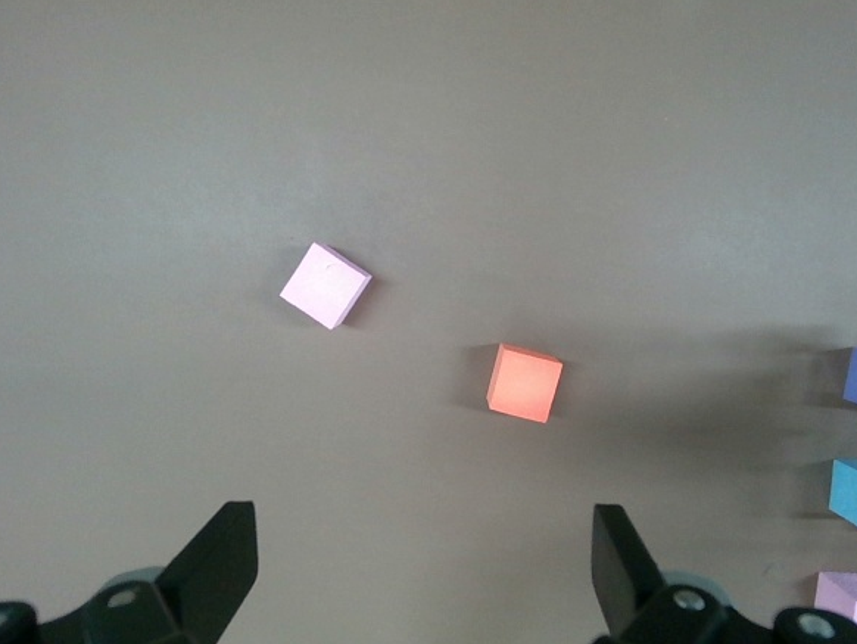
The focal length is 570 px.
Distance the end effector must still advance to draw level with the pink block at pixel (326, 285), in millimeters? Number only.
397
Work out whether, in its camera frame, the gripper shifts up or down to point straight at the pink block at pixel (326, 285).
up
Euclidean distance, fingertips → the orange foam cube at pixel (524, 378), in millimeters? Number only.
408
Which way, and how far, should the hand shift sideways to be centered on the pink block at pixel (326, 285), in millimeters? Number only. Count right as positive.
-120
